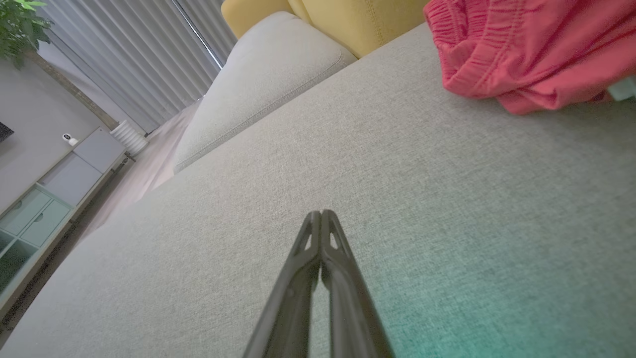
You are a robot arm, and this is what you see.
From the camera, how far is the cabinet at <44, 199>? Answer in a sentence.
=> The cabinet at <44, 199> appears at a camera distance of 1784 millimetres.
whats closer to the camera the surface at <47, 232> or the surface at <451, 187>
Answer in a sentence.
=> Measured from the camera, the closer of the surface at <47, 232> and the surface at <451, 187> is the surface at <451, 187>.
I need the actual distance from the surface at <229, 201> to the cabinet at <44, 199>, not the on-screen one. Answer in a sentence.
=> The direct distance between the surface at <229, 201> and the cabinet at <44, 199> works out to 2540 millimetres.
Which object, the surface at <229, 201> or the surface at <111, 27>, has more distance to the camera? Answer in a sentence.
=> Between the surface at <229, 201> and the surface at <111, 27>, the object deeper in the scene is the surface at <111, 27>.
Please tell me the depth of the surface at <100, 213> as seen from the camera. Answer in a sentence.
=> From the viewpoint of this photo, the surface at <100, 213> is 2055 millimetres away.
